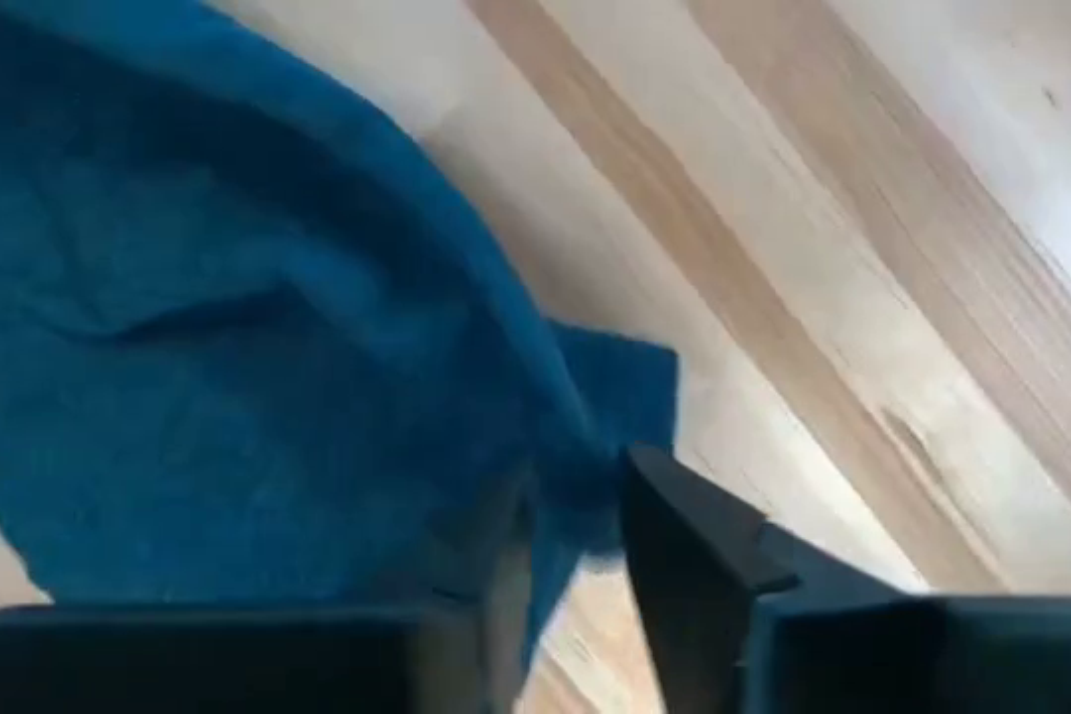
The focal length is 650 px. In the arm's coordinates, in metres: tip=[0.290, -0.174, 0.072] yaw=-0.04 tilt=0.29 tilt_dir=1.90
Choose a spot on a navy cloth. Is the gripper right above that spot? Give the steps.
Navy cloth: at (237, 350)
Where the gripper would land: (581, 417)
Offset right in the picture ≈ -0.096 m
Offset up in the picture ≈ 0.014 m
Picture right, in the arm's axes = (cos(yaw), sin(yaw)) = (cos(-0.04), sin(-0.04)) = (0.999, -0.040)
Picture up, in the arm's axes = (-sin(yaw), cos(yaw)) = (0.040, 0.999)
Move = offset right * picture right + offset up * picture up = -0.096 * (0.999, -0.040) + 0.014 * (0.040, 0.999) = (-0.095, 0.018) m
Goal = tip + move = (0.290, -0.174) + (-0.095, 0.018) = (0.195, -0.156) m
Length of the move = sqrt((-0.095)^2 + 0.018^2) = 0.097 m
Lined up (within 0.02 m)? 0.097 >= 0.02, so no
